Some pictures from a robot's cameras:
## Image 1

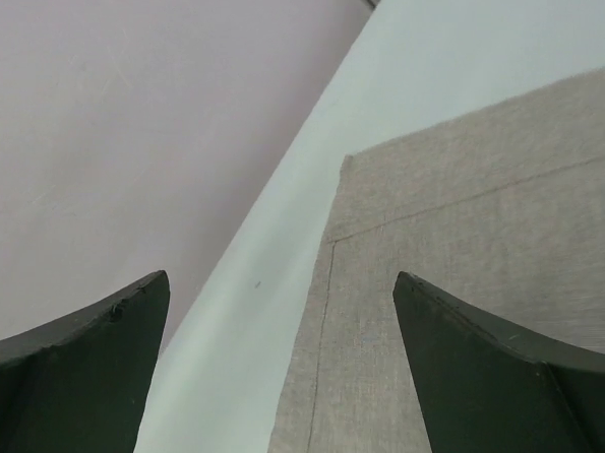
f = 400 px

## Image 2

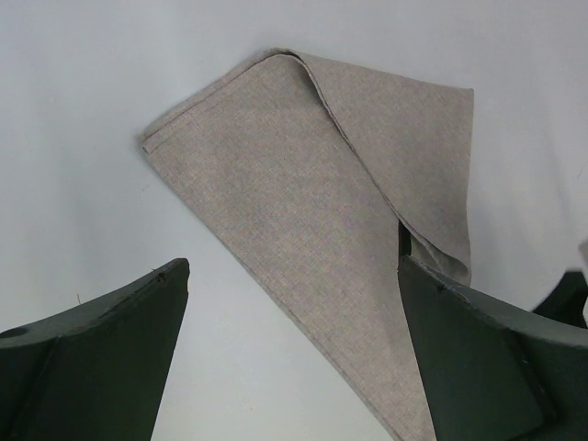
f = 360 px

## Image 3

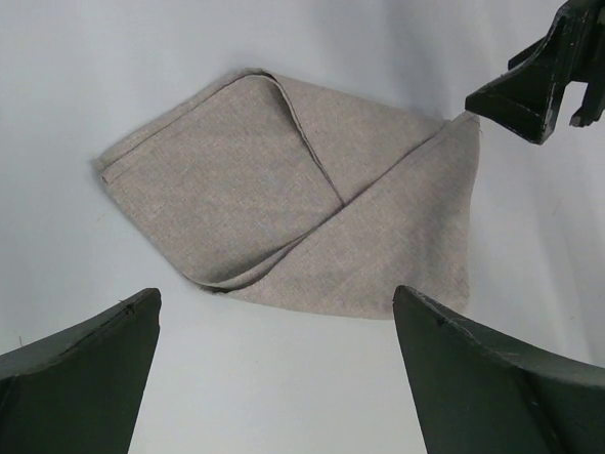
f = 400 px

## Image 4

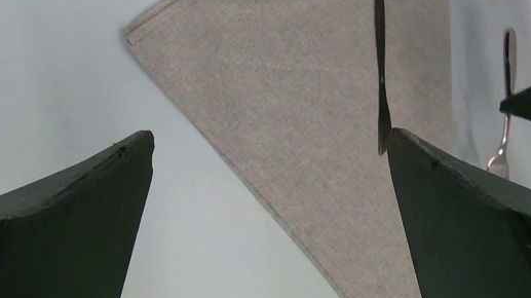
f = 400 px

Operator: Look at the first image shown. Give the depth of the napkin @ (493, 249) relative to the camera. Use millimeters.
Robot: 209
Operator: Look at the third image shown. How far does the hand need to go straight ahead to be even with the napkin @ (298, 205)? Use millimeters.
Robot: 197
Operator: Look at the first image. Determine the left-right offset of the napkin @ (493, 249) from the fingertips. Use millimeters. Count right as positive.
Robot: +111
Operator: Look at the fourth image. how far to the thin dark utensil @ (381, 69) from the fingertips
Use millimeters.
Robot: 317
